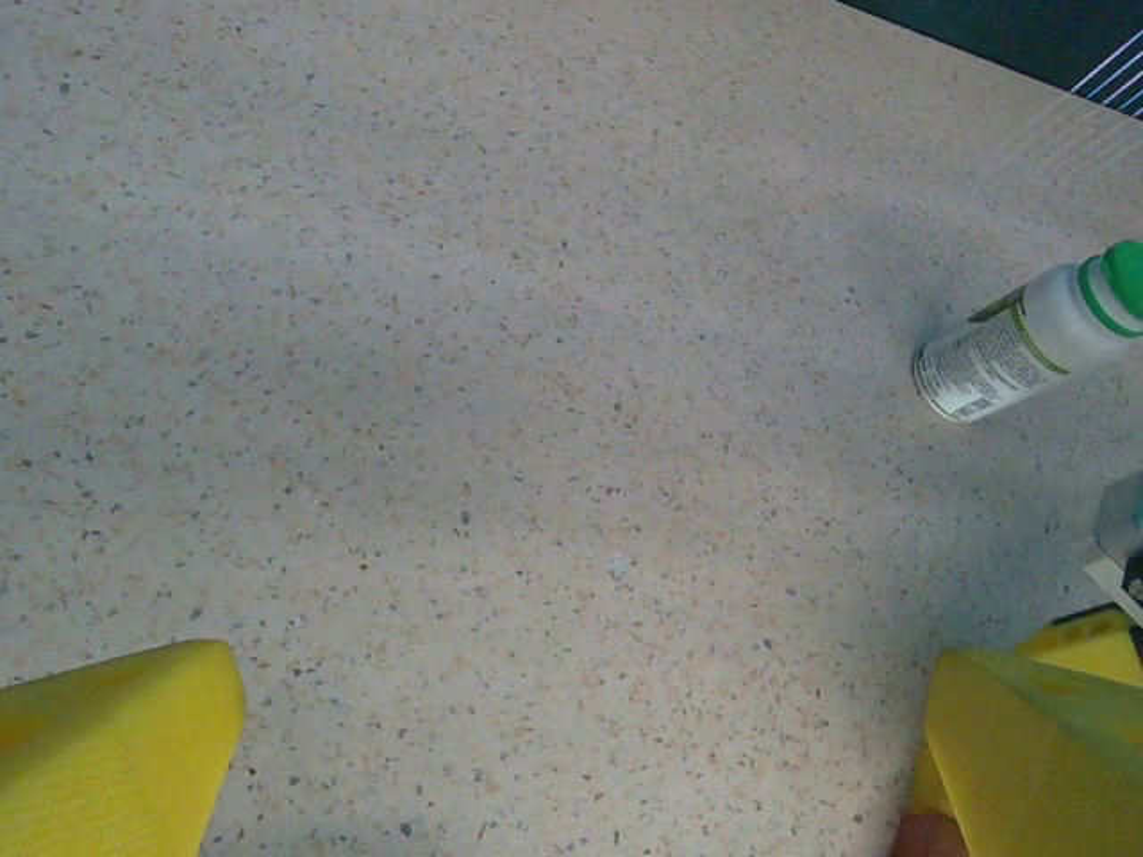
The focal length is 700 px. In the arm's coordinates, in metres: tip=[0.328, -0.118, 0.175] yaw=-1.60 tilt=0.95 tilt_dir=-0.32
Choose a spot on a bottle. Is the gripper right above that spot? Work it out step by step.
Bottle: at (1074, 320)
Where the gripper would land: (403, 714)
Gap right in the picture ≈ 0.257 m
Gap up in the picture ≈ 0.162 m
Picture right, in the arm's axes = (cos(yaw), sin(yaw)) = (cos(-1.60), sin(-1.60)) = (-0.029, -1.000)
Picture up, in the arm's axes = (-sin(yaw), cos(yaw)) = (1.000, -0.029)
Move = gap right · picture right + gap up · picture up = 0.257 · (-0.029, -1.000) + 0.162 · (1.000, -0.029) = (0.155, -0.262) m
Goal = tip + move = (0.328, -0.118) + (0.155, -0.262) = (0.483, -0.380) m
Length of the move = √(0.155² + (-0.262)²) = 0.304 m
Lined up (within 0.02 m)? 0.304 ≥ 0.02, so no
